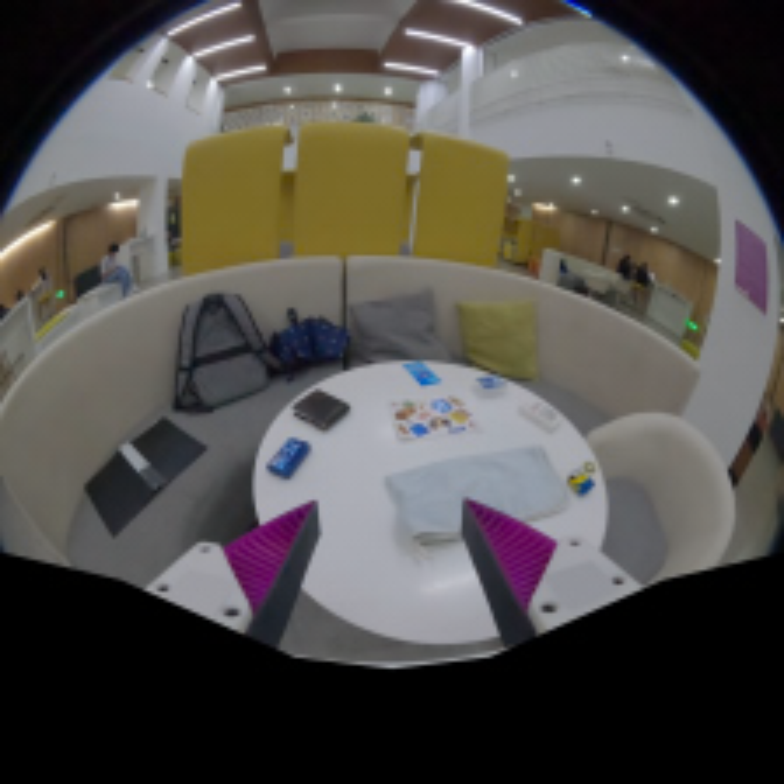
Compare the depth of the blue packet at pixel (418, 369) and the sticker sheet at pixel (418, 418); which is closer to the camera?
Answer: sticker sheet
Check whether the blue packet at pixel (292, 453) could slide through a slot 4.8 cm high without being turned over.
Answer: yes
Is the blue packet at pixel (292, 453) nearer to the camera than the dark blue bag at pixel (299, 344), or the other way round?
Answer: blue packet
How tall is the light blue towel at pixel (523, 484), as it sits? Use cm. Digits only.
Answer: 1.5
